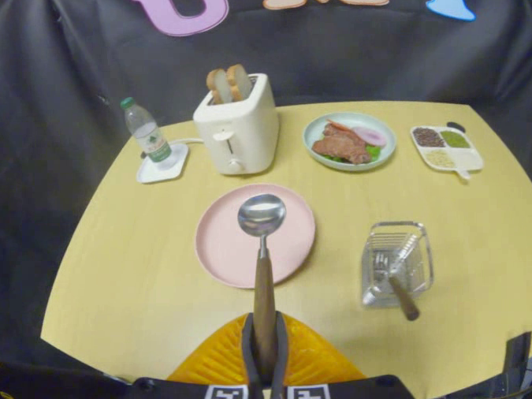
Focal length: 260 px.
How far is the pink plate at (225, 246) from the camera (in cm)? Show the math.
True size ≈ 20.7 cm
Opposite edges: (195, 236), (314, 236)
Apparent size = 314 - 195 = 119 px
Distance = focal length × true size / apparent size = 260 × 20.7 / 119 = 45.2 cm
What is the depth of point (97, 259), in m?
0.479
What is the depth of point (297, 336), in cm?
11.3
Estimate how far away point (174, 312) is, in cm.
38.4
